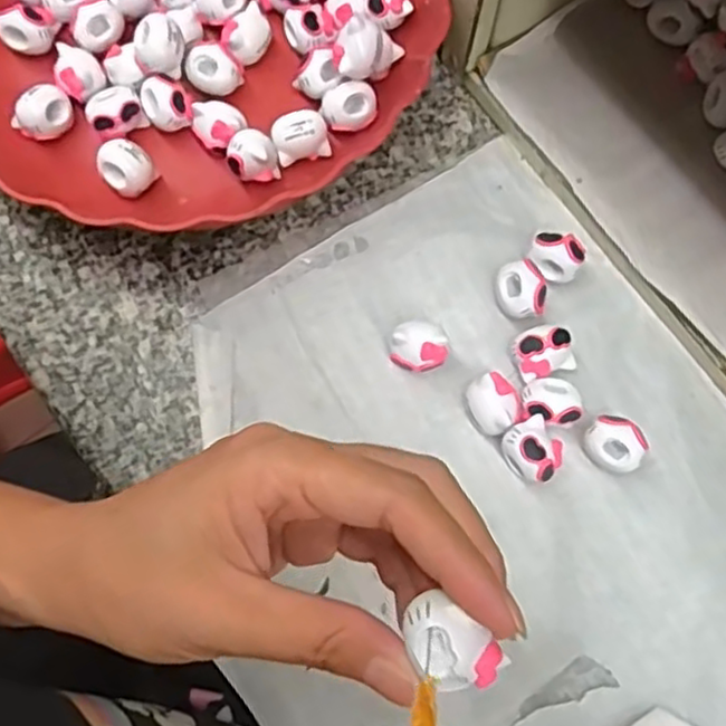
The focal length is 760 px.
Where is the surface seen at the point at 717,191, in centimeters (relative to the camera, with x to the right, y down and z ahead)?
(16.2, -7.9, 34.8)

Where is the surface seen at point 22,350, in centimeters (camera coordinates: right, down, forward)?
(-15.5, -0.6, 35.0)

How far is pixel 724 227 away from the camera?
1.128 feet

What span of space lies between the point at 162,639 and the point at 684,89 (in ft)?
1.08

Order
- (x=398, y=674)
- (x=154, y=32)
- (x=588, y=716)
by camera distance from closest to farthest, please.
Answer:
(x=398, y=674)
(x=588, y=716)
(x=154, y=32)

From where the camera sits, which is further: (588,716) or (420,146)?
(420,146)

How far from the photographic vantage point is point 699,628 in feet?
1.03

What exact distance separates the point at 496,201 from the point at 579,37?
8.9 centimetres

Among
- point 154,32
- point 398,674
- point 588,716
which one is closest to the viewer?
point 398,674

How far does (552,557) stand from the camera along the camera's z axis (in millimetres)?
320

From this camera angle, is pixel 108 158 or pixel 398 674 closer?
pixel 398 674

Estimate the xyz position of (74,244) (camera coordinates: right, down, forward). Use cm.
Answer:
(-13.6, -5.6, 36.2)

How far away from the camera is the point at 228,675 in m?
0.31

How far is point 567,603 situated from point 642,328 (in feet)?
0.42

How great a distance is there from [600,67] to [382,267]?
14.2 centimetres

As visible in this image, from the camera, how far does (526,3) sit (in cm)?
33.4

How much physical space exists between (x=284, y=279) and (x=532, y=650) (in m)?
0.19

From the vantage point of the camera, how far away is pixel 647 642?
313mm

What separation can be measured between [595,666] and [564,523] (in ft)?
0.19

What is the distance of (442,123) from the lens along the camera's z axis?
1.234 ft

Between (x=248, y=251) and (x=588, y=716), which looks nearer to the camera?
(x=588, y=716)

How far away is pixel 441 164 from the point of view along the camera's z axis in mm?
368

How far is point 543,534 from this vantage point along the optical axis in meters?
0.32
